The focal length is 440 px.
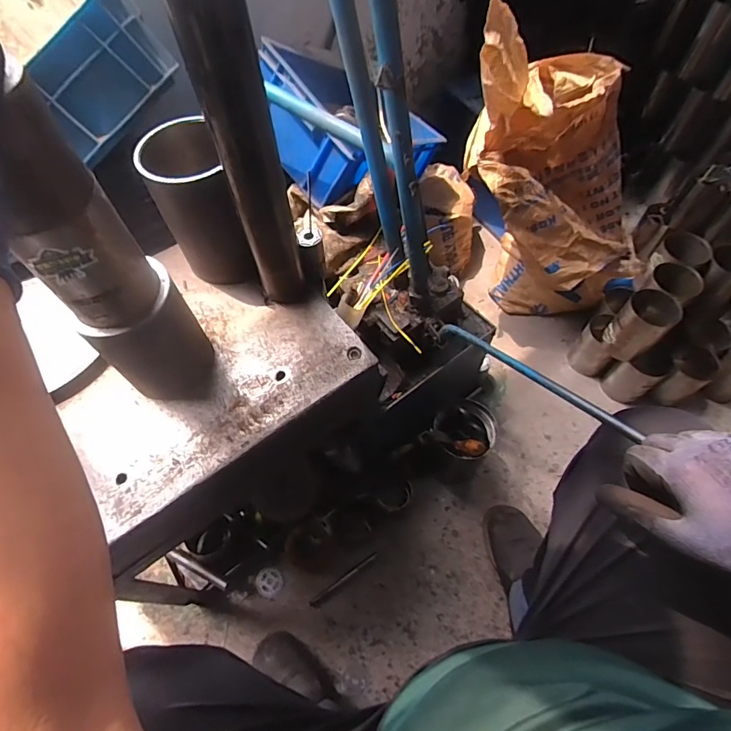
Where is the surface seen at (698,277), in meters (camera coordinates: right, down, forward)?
(0.655, -0.172, 0.871)

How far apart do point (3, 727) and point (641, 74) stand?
164.9 centimetres

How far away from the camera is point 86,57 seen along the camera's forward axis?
0.56m

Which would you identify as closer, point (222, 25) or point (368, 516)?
point (222, 25)

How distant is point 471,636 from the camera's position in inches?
31.53

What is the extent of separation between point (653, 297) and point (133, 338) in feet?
3.02

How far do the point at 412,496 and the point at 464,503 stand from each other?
0.384ft

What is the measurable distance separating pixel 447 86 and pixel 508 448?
38.48 inches

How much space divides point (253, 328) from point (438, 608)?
0.62 meters

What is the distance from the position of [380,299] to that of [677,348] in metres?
0.74

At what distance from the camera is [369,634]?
0.81 meters

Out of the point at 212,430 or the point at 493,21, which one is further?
the point at 493,21

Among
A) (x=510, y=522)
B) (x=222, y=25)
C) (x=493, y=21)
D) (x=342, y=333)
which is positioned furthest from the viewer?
(x=510, y=522)

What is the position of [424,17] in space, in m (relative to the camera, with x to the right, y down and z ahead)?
(0.159, -0.948, 1.179)

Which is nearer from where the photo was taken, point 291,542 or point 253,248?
point 253,248

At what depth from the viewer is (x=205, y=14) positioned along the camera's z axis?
1.107ft

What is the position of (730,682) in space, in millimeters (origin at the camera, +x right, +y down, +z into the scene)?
(334, 290, 410)

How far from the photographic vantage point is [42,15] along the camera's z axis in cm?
55.4

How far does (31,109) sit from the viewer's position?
11.43 inches

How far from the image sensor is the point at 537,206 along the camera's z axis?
2.807 feet

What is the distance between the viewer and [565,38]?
1.18 m

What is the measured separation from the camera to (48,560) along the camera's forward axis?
7.47 inches

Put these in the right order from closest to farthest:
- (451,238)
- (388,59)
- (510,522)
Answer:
1. (388,59)
2. (510,522)
3. (451,238)
